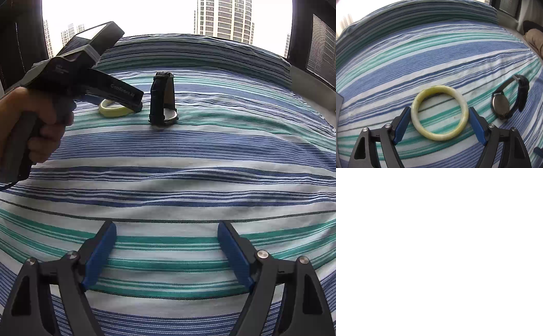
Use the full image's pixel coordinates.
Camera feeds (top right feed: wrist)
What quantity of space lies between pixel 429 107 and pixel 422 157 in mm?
71

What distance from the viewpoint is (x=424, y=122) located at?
0.106 meters

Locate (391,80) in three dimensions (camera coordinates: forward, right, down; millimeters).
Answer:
(142, -88, -7)

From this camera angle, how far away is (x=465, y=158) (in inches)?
3.02

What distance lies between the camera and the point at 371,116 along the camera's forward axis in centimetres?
10.4

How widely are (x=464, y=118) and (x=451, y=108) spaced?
0.95 inches

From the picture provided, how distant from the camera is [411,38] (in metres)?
0.222

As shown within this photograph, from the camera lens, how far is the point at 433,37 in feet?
0.719

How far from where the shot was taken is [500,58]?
175mm

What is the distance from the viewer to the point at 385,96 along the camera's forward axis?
0.125 meters

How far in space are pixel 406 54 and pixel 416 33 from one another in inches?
4.42

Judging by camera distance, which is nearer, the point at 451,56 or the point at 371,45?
the point at 451,56

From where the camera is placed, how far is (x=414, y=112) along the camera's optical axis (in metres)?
0.105

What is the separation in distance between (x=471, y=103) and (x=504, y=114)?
5.8 centimetres

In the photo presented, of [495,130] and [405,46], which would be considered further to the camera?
[405,46]

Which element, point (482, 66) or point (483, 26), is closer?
point (482, 66)

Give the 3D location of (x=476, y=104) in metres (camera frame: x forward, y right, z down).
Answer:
(0.117, 0.054, 0.030)
